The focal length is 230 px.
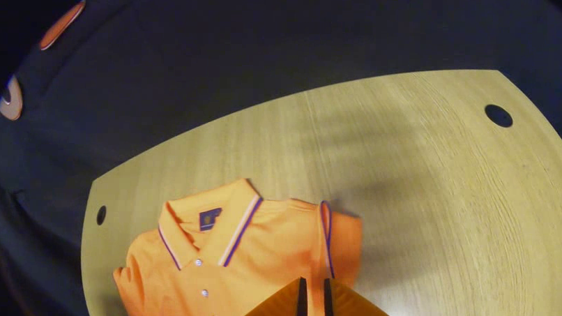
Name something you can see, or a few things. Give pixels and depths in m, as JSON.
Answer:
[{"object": "wooden table", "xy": [420, 197], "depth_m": 0.211}, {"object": "orange polo shirt", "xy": [197, 274], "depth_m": 0.236}]

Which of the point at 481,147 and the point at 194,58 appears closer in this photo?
the point at 481,147

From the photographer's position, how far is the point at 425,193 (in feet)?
0.693

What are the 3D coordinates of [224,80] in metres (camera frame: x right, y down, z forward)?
(-0.092, -0.143, 0.333)

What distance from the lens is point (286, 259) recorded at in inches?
8.68

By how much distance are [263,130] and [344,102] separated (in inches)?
5.45

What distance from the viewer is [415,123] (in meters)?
0.271

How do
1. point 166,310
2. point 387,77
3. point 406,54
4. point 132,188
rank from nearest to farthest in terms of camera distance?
point 166,310 < point 406,54 < point 387,77 < point 132,188

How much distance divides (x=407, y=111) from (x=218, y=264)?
1.153 ft

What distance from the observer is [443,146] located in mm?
236

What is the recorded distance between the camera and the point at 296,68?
12.79 inches

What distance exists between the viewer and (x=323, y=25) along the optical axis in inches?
9.69

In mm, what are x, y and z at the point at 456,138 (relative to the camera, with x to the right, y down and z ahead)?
(234, -41, 235)

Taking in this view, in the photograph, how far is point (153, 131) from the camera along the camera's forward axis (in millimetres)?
410

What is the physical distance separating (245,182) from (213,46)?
220mm

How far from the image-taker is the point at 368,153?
269 mm

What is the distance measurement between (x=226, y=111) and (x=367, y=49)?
272 millimetres

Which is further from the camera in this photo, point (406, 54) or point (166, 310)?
point (406, 54)
